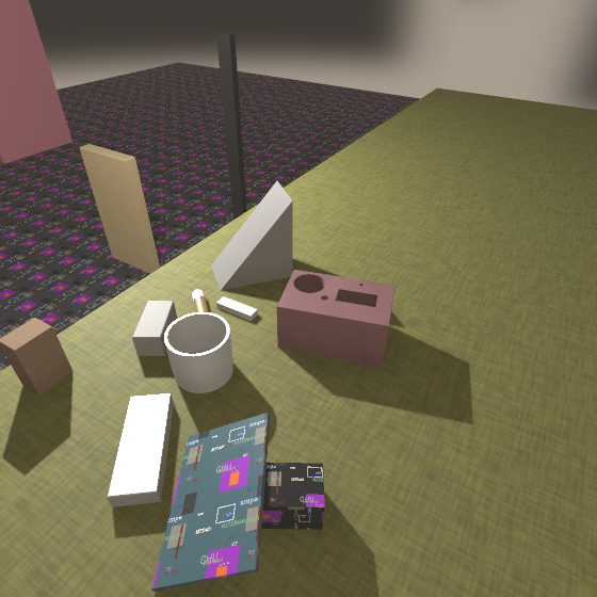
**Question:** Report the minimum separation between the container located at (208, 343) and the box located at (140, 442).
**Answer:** 0.021m

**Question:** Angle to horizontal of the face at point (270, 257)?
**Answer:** 90 degrees

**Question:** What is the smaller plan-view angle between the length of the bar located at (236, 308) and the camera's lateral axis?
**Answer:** 29 degrees

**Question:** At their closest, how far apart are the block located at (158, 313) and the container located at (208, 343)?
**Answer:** 0.022m

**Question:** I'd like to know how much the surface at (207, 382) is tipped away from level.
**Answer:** 88 degrees

